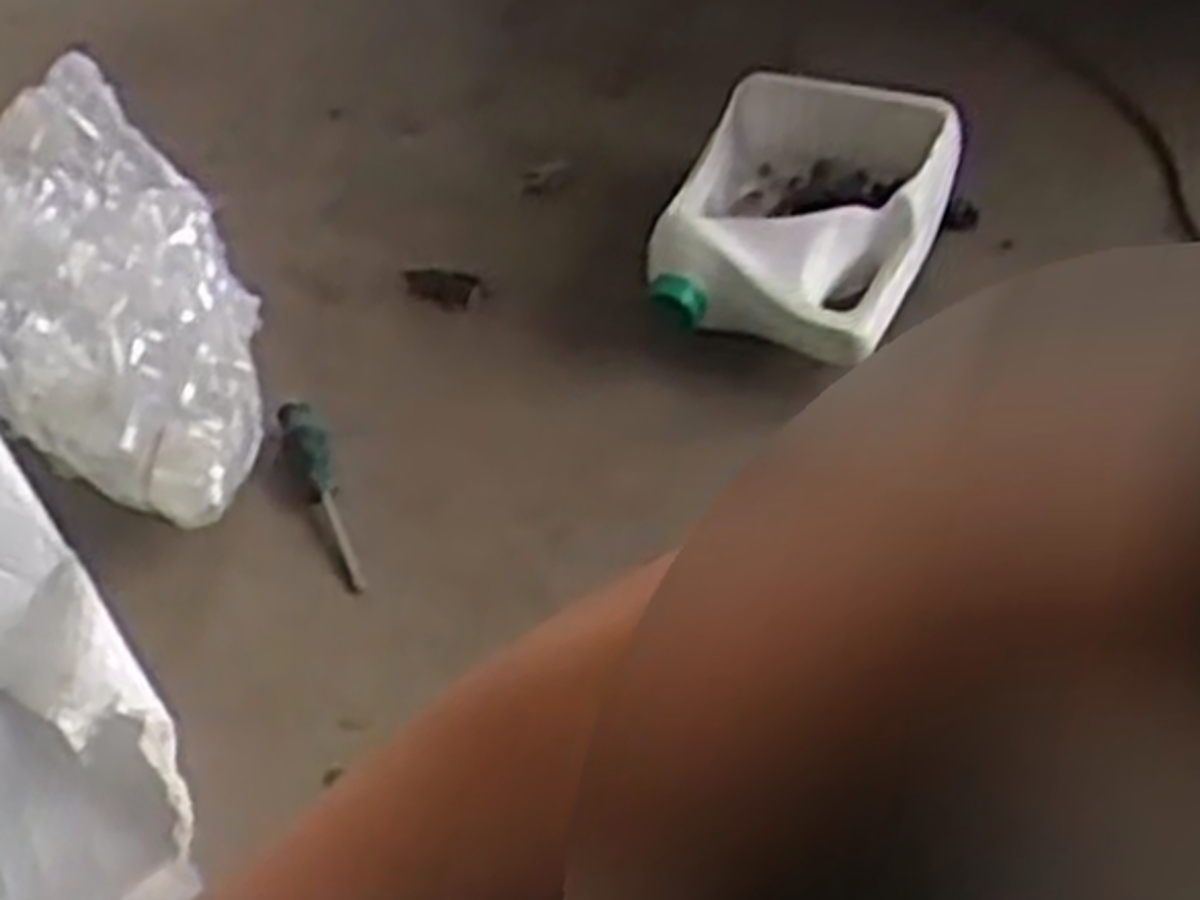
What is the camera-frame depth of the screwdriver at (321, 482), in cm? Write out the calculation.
Edges: (293, 401), (358, 593)
Actual span parallel to the image plane: about 15.2 cm
Span in the image = sqrt((358 - 293)^2 + (593 - 401)^2) = 203 px
Focal length: about 1650 px
Depth = focal length * actual span / span in the image = 1650 * 15.2 / 203 = 123.5 cm
